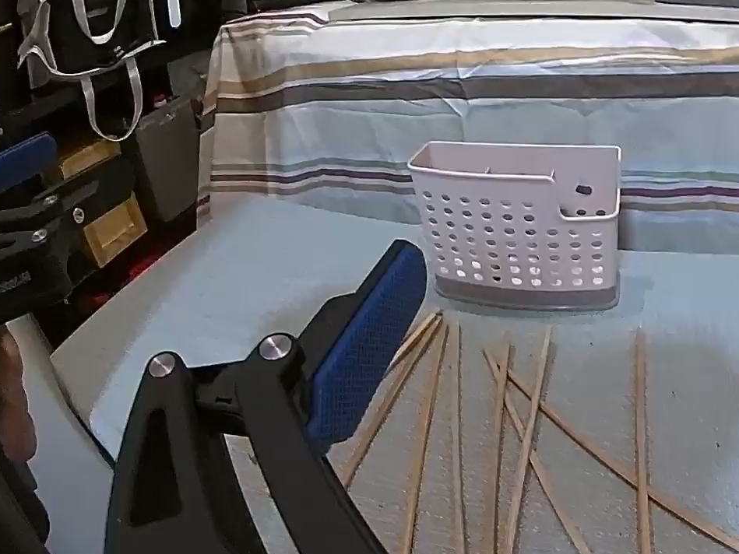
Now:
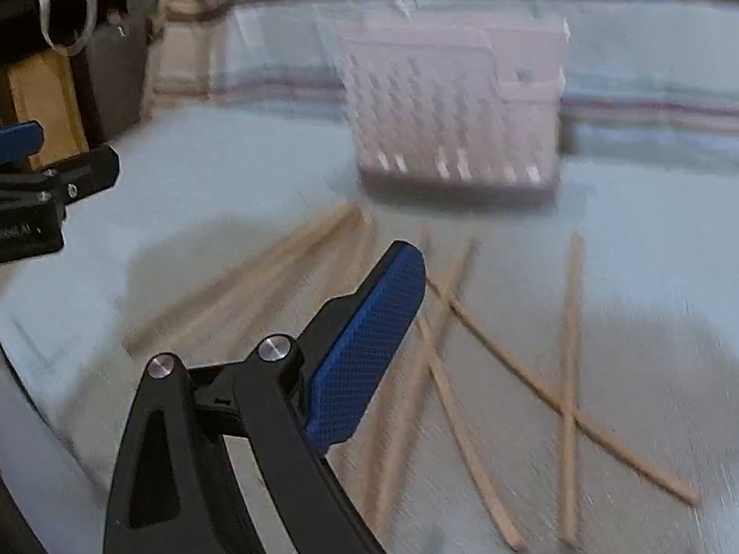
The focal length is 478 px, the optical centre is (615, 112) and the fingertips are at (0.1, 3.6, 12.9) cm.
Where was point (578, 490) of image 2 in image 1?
[652, 547]
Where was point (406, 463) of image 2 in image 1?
[518, 537]
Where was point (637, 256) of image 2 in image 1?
[691, 345]
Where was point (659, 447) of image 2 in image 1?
[713, 508]
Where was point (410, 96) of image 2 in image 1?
[480, 217]
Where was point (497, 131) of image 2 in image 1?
[564, 248]
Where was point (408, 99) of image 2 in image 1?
[478, 220]
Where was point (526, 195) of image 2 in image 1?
[592, 297]
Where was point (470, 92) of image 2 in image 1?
[536, 216]
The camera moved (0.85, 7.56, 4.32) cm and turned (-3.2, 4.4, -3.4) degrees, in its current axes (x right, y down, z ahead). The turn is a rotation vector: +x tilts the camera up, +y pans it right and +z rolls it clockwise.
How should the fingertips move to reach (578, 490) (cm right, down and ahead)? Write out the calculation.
Same point in image 1: (652, 547)
Lens distortion: too large to triangulate
Depth by eye ≈ 16.7 cm
Right of the camera ≈ -1.7 cm
Down from the camera ≈ 17.3 cm
Offset = (right, down, depth) - fingertips = (-1.7, 17.3, 16.7) - (0.1, 3.6, 12.9) = (-1.8, 13.7, 3.8) cm
Would closing now pinch that exact spot? no
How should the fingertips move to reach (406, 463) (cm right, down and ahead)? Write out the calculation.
Same point in image 1: (518, 537)
Lens distortion: too large to triangulate
Depth by eye ≈ 16.4 cm
Right of the camera ≈ -9.9 cm
Down from the camera ≈ 16.6 cm
Offset = (right, down, depth) - fingertips = (-9.9, 16.6, 16.4) - (0.1, 3.6, 12.9) = (-10.0, 13.0, 3.5) cm
Would closing now pinch that exact spot? no
